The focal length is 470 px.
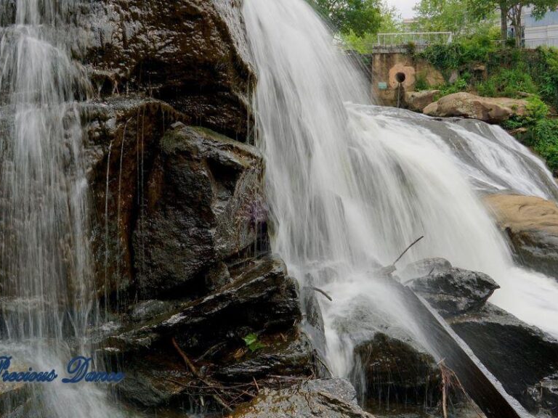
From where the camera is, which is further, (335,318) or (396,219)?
(396,219)

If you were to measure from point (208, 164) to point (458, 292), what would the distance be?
3.75 metres

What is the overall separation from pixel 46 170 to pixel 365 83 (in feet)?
68.7

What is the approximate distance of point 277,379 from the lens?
12.7 ft

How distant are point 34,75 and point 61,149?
82cm

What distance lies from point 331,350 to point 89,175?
9.17 feet

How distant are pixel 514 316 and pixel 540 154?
12.9 metres

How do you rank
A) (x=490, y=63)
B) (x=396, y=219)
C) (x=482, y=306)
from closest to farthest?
(x=482, y=306) < (x=396, y=219) < (x=490, y=63)

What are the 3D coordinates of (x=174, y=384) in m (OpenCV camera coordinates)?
(-0.86, 1.45, 3.87)

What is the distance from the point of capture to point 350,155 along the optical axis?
8.22m

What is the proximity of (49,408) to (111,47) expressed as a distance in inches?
123

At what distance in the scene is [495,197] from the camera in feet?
34.1

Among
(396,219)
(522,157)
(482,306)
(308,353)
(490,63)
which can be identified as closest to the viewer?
(308,353)

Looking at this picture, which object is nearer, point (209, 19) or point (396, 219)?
point (209, 19)

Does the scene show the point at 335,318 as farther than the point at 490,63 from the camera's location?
No

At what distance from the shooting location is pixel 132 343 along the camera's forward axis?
3894mm

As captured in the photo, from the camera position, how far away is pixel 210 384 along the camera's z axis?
382 cm

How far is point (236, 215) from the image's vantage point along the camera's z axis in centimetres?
454

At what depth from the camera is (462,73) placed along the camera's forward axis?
73.4 ft

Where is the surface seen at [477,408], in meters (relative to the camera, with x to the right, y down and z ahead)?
(1.76, 1.77, 4.23)

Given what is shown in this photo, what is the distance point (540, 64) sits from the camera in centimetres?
2151

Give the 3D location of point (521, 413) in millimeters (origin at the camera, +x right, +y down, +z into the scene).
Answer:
(1965, 1660, 3881)

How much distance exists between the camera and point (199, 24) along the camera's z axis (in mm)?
4542
